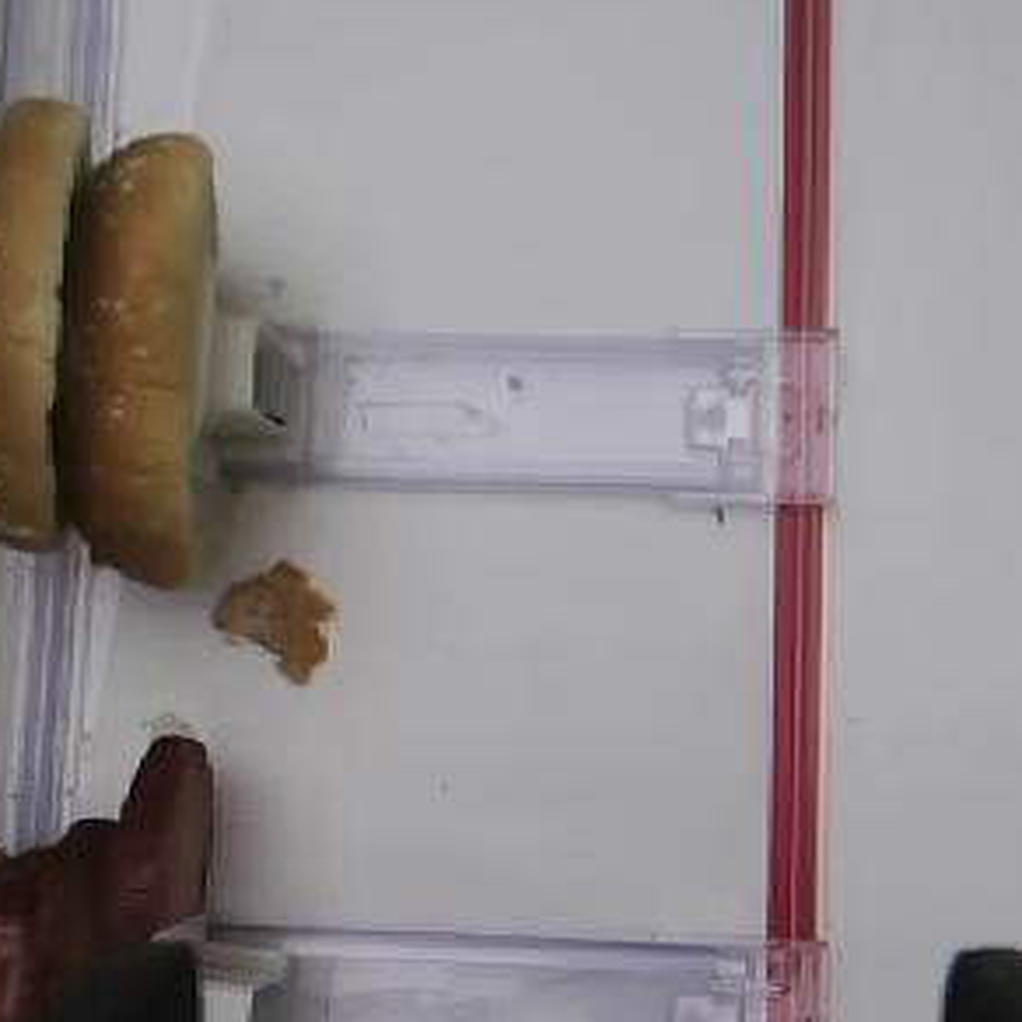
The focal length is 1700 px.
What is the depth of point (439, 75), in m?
0.39
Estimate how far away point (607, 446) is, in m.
0.38
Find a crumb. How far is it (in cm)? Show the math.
Pixel: (274, 610)
Endpoints: (238, 585), (328, 646)
Apparent size = √((328 - 238)² + (646 - 585)²) = 109 px
Real size ≈ 2.4 cm
Distance = focal length · real size / apparent size = 1700 · 2.4 / 109 = 37.4 cm
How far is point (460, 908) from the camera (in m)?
0.37
